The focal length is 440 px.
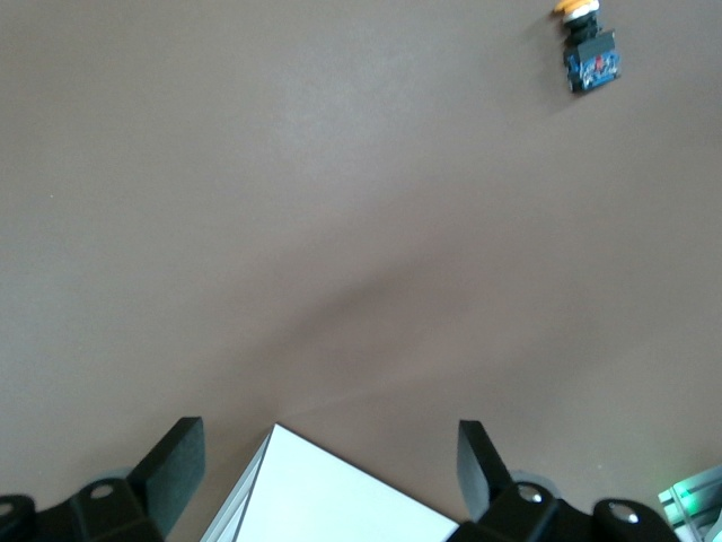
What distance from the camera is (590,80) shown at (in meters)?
0.39

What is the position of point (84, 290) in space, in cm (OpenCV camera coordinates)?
(-30.0, 1.9, 46.4)

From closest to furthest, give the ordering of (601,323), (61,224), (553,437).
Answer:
(61,224), (601,323), (553,437)

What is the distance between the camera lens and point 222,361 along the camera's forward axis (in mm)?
486

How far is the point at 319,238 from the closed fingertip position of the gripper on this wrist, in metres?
0.30

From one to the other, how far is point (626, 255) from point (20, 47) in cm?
63.0

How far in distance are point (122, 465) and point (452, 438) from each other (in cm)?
39.7

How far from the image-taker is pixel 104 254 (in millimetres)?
455

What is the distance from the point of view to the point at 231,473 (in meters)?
0.52

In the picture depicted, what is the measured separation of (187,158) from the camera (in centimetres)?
43.1

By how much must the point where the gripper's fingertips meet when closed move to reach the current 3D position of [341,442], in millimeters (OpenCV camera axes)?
(-16, 140, 349)

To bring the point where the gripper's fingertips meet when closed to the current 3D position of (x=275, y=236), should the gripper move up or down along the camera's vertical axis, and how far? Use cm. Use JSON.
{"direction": "up", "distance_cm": 9.7}

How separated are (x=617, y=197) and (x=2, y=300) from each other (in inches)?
25.91

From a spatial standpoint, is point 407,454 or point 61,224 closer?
point 61,224

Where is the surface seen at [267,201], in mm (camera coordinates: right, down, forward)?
(-97, -72, 442)

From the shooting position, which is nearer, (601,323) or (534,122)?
(534,122)

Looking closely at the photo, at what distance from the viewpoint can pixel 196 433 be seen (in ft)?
0.48

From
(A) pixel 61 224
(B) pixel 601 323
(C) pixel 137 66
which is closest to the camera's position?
(C) pixel 137 66

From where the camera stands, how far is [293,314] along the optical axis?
473 millimetres

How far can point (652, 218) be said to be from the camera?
44.9 centimetres

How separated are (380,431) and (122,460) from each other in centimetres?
31.1

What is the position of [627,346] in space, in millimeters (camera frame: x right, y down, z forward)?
(296, 82, 485)

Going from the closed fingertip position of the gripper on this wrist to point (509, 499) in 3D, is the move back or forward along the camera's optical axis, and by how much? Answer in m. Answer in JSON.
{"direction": "back", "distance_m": 0.061}

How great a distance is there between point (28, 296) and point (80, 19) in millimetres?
285

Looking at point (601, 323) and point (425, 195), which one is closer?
point (425, 195)

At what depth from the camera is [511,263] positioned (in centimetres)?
46.0

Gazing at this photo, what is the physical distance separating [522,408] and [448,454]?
0.10 m
